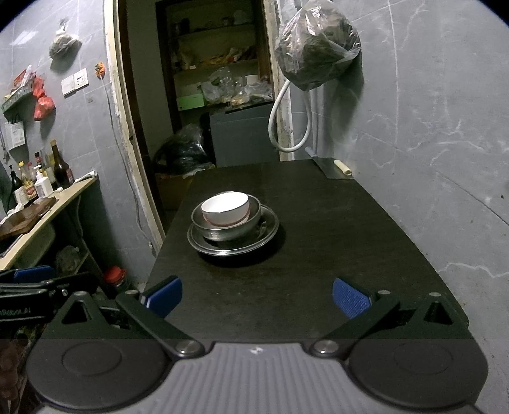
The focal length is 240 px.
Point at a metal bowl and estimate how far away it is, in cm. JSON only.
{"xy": [211, 231], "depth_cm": 38.6}
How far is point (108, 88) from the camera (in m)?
0.793
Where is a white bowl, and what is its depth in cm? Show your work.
Pixel: (225, 209)
Edges: (201, 210), (248, 207)
Apparent size = √((248 - 201)² + (210 - 207)²) = 47 px
Real size ≈ 8.2 cm
Distance = focal length × real size / apparent size = 240 × 8.2 / 47 = 41.9 cm
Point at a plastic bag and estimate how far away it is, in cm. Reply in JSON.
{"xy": [317, 45], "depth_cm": 42.7}
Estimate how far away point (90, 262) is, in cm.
110.3
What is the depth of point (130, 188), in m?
1.059
